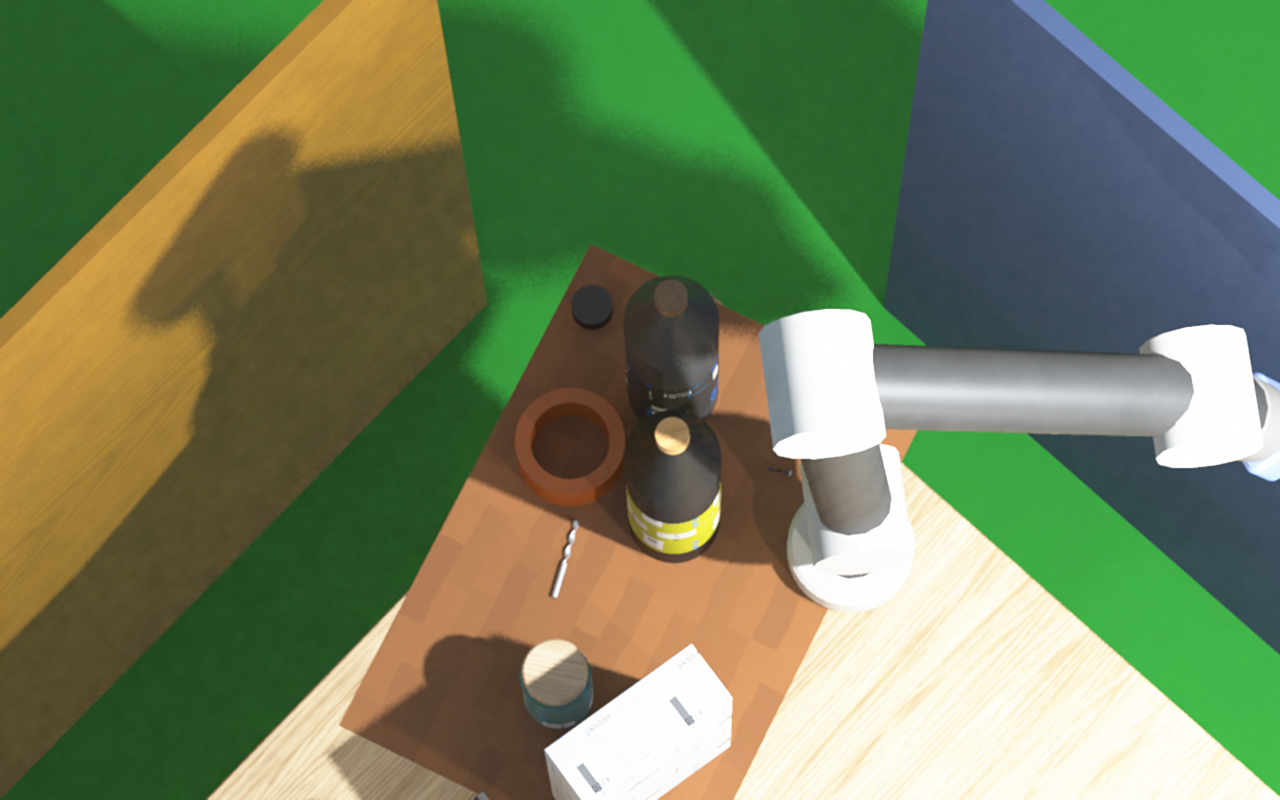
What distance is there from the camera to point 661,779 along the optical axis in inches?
152.54

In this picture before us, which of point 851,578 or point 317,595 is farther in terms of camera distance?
point 317,595

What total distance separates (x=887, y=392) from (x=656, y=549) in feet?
1.963

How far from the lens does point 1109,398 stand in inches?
138.53

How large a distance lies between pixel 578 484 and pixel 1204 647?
1.163 meters

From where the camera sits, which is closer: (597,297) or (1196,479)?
(597,297)

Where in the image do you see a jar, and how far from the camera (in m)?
(556, 684), 3.866 m

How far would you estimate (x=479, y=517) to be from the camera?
402.8 cm

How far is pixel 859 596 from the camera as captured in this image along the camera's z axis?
3.966 meters

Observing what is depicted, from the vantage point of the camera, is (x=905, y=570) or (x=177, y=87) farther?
(x=177, y=87)

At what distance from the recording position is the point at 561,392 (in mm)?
4011

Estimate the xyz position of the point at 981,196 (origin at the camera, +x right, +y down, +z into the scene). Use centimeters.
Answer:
(35.6, -21.2, 437.5)

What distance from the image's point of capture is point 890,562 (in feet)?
12.658

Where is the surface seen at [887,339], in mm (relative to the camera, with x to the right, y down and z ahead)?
(294, -72, 4986)

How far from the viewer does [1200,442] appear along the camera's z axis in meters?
3.551

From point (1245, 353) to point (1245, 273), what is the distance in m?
0.374

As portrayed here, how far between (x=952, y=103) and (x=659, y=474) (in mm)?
647

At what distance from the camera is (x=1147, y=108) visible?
3.822 meters
